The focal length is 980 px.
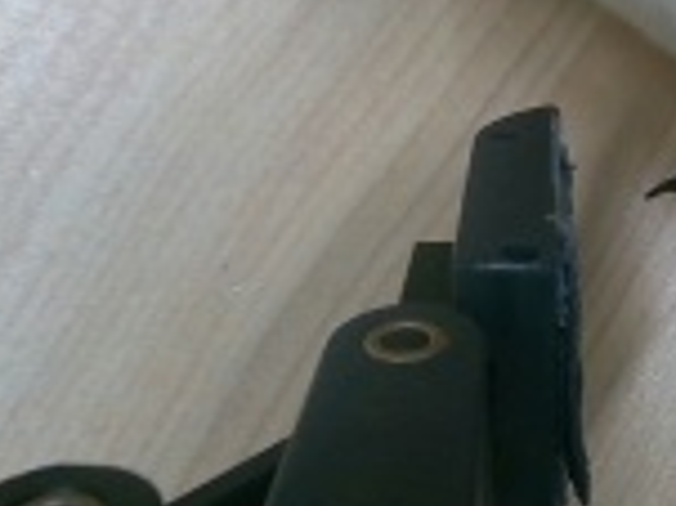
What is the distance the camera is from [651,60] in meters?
0.121

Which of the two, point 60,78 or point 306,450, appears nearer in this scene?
point 306,450

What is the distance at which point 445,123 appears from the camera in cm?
12.2

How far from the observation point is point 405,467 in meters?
0.063

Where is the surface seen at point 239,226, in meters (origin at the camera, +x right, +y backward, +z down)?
(-0.011, -0.124, -0.003)

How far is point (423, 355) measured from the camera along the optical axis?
0.240 feet

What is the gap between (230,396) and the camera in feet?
0.402

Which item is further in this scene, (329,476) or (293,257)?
(293,257)

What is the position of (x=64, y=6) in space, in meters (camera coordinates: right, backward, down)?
(-0.032, -0.127, -0.030)

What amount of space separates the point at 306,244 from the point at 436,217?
0.053ft

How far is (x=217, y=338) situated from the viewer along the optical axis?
0.404 feet

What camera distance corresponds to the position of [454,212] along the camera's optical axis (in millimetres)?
121

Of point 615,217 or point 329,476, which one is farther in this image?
point 615,217

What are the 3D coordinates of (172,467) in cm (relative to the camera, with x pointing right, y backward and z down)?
(-1.8, -12.3, 2.5)

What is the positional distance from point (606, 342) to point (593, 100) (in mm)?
31

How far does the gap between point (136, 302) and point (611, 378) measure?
0.190 ft

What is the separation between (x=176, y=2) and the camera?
12.6 centimetres

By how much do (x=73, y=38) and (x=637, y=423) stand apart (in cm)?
8.4

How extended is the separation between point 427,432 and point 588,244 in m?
0.061

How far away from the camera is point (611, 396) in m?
0.119
